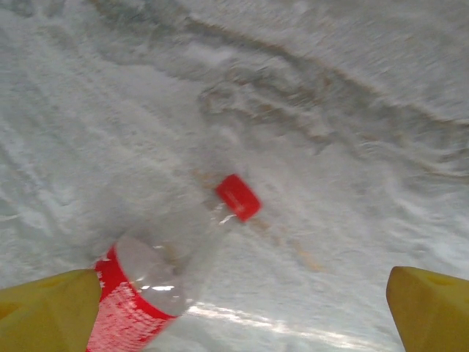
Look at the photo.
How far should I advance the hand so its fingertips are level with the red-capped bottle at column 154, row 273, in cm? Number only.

5.9

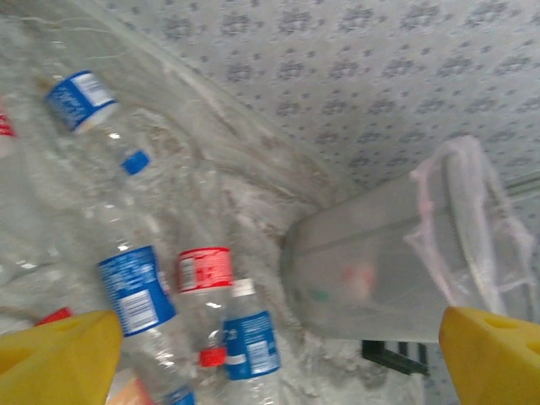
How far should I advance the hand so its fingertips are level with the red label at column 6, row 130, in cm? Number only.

20.5

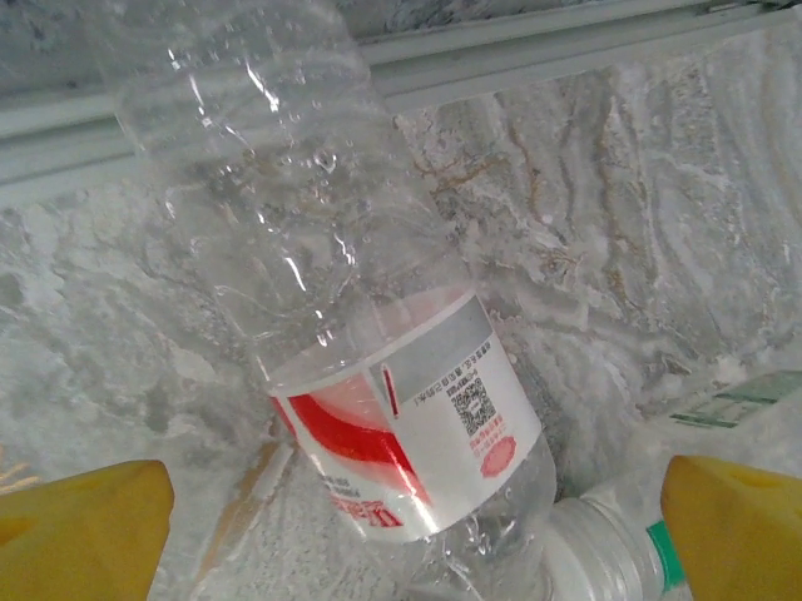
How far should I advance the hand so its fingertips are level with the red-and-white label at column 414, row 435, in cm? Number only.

2.9

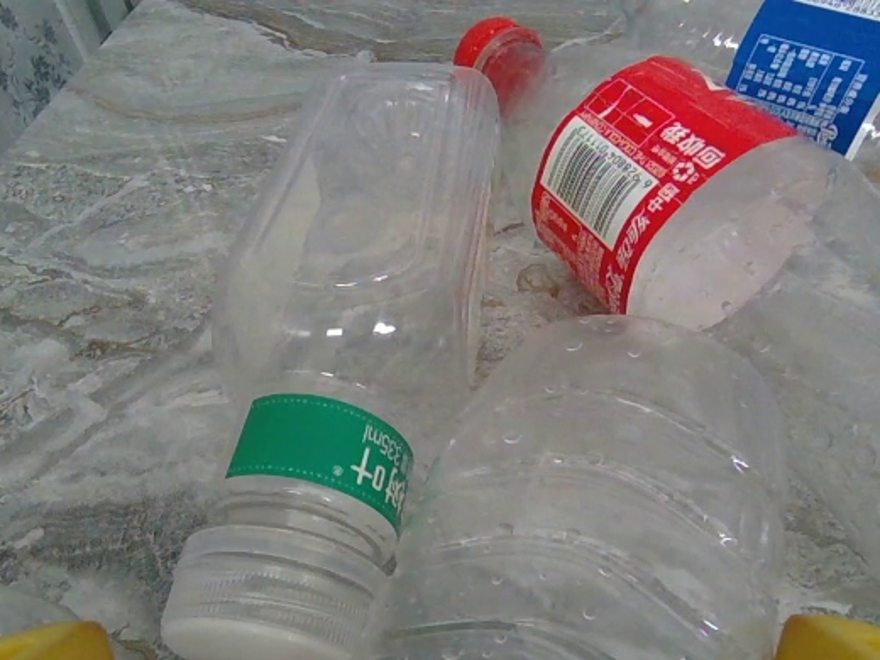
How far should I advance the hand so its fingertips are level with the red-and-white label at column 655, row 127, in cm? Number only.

10.4

